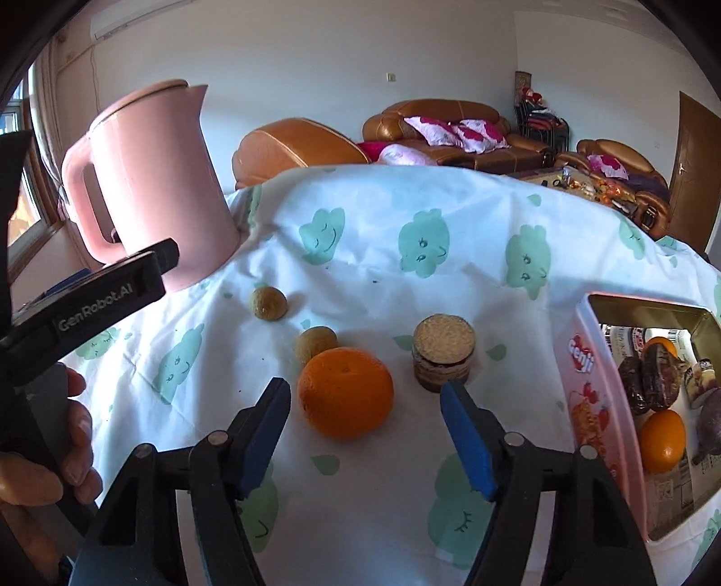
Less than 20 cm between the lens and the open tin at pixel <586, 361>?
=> yes
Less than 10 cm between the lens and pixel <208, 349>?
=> no
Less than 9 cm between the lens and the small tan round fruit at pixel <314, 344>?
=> no
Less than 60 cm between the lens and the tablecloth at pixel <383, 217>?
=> yes
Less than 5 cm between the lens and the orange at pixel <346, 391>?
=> no
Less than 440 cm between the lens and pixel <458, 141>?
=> yes
